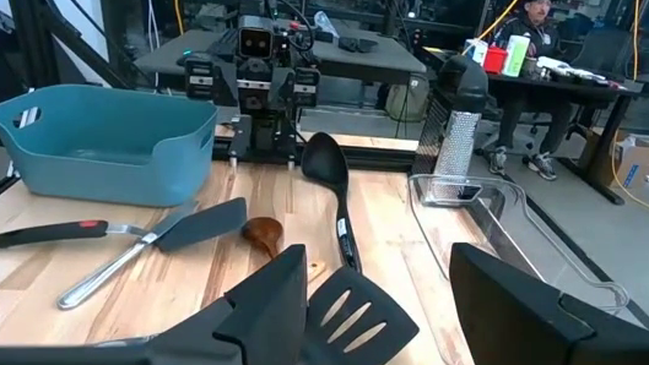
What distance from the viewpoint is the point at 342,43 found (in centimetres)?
126.5

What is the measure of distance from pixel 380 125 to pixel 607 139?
6.435 feet

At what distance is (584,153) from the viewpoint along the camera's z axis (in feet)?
11.231

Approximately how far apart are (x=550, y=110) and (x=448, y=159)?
3.229 meters

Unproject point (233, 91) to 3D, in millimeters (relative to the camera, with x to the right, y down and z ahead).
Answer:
(-119, -121, 533)

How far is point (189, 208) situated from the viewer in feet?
2.003

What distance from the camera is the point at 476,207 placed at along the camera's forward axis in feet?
2.257

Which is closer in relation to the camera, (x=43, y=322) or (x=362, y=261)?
(x=43, y=322)

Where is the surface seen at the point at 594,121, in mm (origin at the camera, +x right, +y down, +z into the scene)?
(2571, -580, 3612)

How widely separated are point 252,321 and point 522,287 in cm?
5.1

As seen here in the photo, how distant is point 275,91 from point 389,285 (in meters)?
0.303

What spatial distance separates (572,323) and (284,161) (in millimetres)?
729

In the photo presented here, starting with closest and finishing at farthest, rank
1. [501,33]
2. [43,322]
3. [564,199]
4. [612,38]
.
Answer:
[43,322], [501,33], [564,199], [612,38]

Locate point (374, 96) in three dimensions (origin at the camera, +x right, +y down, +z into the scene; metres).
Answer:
(0.527, -0.894, 4.095)

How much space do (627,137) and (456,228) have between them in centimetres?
364.0

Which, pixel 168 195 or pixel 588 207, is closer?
pixel 168 195

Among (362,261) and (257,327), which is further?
(362,261)

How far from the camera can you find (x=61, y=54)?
0.685 m

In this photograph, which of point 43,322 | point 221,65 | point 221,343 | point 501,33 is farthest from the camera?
point 501,33

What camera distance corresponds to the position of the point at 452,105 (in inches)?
25.12

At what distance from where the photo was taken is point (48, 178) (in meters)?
0.574

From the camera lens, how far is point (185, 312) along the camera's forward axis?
17.02 inches

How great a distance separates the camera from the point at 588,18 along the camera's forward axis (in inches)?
138.34
